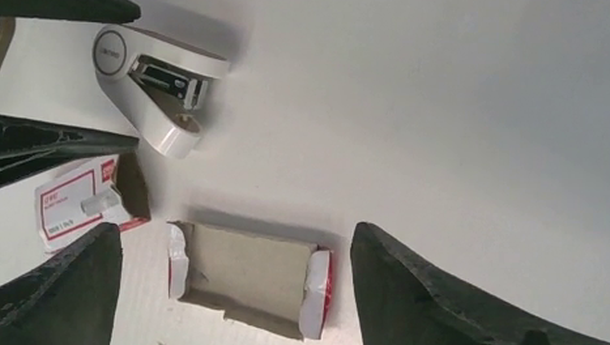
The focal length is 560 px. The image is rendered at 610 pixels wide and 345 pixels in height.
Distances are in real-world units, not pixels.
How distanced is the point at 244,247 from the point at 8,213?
0.555 feet

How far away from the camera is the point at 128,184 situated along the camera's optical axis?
0.888 ft

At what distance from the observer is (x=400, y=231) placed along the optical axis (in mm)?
223

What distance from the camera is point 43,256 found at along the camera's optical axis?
0.311 metres

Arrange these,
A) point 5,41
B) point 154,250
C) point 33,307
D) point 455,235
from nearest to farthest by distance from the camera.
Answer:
point 33,307 → point 455,235 → point 154,250 → point 5,41

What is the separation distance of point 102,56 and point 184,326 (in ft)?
0.440

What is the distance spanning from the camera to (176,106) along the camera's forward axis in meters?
0.253

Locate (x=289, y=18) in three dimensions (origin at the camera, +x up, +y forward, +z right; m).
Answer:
(0.066, 0.241, -0.007)

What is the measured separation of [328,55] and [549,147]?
0.294 ft

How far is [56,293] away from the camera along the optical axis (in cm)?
9.2

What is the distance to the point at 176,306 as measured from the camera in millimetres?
270

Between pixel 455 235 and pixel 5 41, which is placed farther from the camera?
pixel 5 41

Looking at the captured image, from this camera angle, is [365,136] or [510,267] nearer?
[510,267]

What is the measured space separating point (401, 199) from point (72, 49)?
0.197 m

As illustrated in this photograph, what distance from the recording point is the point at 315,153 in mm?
238

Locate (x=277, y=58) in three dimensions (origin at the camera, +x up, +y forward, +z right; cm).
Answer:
(5.0, 24.4, -1.3)

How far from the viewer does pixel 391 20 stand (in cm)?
22.3

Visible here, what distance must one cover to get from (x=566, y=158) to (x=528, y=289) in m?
0.047

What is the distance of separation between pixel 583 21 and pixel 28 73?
28.0cm

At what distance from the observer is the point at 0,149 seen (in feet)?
0.633

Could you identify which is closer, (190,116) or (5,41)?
(190,116)

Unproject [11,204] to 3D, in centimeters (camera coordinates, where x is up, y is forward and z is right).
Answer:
(-1.9, 32.2, -17.9)

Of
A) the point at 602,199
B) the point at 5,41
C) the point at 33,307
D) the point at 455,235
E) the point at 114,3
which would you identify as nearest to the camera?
the point at 33,307
